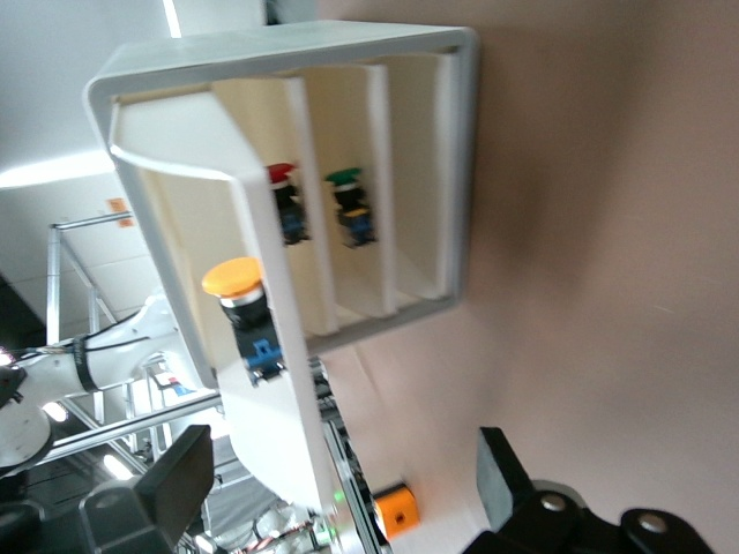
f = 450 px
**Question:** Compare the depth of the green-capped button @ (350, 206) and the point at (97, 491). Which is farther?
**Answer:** The green-capped button @ (350, 206) sits farther back.

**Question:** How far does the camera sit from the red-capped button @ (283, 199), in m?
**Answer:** It's about 0.44 m away.

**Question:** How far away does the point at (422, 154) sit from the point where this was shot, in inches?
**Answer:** Roughly 17 in from the viewpoint.

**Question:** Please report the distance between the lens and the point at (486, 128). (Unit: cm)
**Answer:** Somewhere near 39 cm.

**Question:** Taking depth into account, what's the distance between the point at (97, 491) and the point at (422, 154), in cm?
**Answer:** ~38 cm

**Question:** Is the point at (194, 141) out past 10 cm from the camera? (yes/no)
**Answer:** yes

